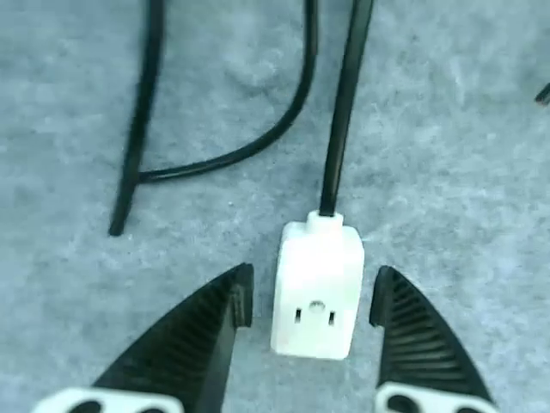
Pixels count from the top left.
How far from the surface at 509,193 is the surface at 493,250?
[A] 4 cm [B] 2 cm
[B] 2 cm
What is the Euclidean distance between the surface at 366,126 and the surface at 17,33?
[A] 10 cm [B] 5 cm
[A] 10 cm
For the surface at 493,250 and the surface at 17,33, which is farther from the camera?
[A] the surface at 17,33 [B] the surface at 493,250
[B] the surface at 493,250
